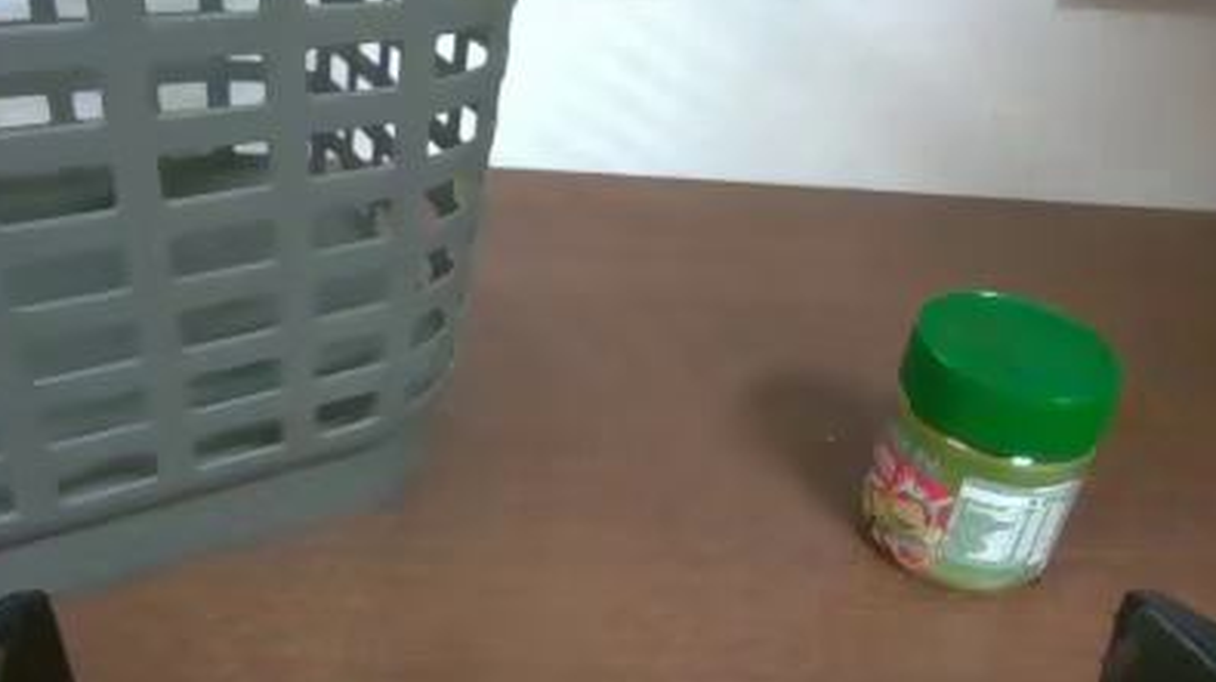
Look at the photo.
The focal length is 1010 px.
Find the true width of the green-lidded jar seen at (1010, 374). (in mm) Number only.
60
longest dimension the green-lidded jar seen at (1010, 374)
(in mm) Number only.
101
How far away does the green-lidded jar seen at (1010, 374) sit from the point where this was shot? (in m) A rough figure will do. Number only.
0.31
